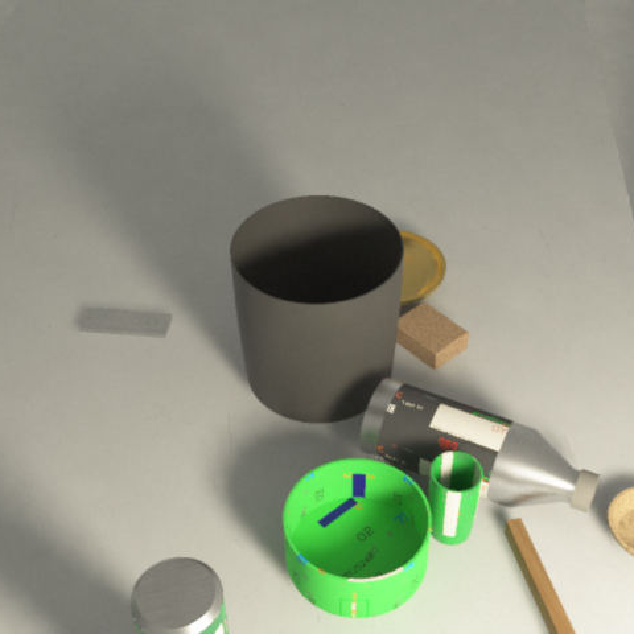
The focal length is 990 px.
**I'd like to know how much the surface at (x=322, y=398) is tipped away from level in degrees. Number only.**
87

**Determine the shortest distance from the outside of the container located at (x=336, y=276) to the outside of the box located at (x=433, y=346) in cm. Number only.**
1.0

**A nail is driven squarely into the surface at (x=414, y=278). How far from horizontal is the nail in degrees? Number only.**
90

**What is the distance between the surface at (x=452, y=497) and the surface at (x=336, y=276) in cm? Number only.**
26.2

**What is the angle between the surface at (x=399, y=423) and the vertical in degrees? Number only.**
51

